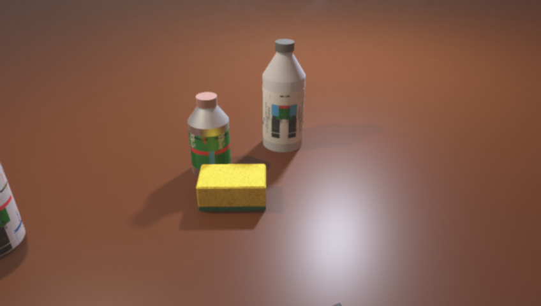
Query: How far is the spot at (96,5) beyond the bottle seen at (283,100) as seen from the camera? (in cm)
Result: 110.3 cm
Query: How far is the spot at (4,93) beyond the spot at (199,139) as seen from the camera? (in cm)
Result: 32.5 cm
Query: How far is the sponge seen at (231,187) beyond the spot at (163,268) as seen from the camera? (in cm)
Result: 7.3 cm
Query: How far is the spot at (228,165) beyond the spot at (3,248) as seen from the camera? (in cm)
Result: 10.9 cm
